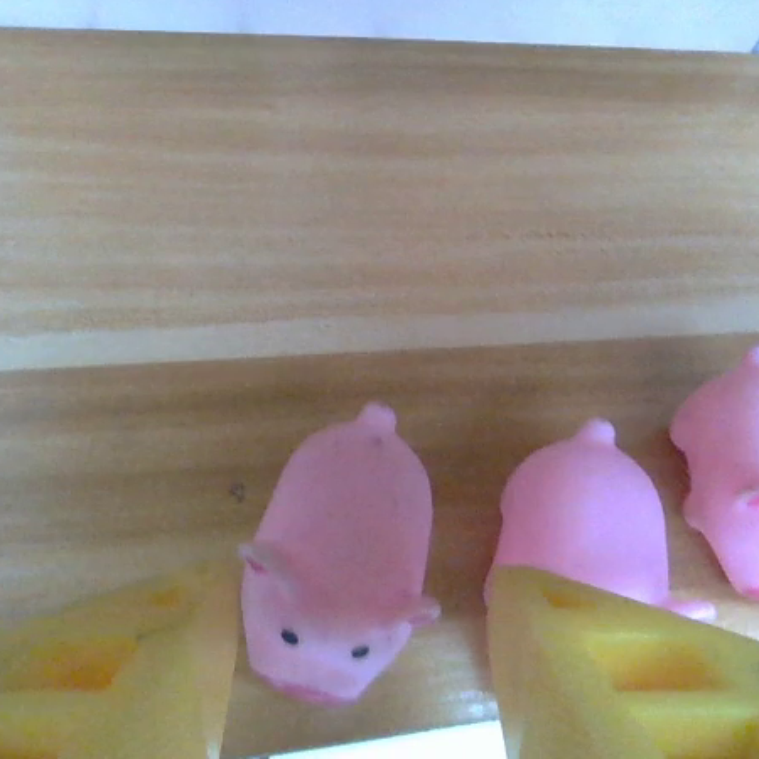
How far ahead along the tool axis is the pink pig toy located at x=338, y=555 from the TCP? In cm, please.

1.3cm

To get my fingers lined up with the pink pig toy located at x=338, y=555, which way and how far do I move sideways? In cm, please.

Left: 0.4cm

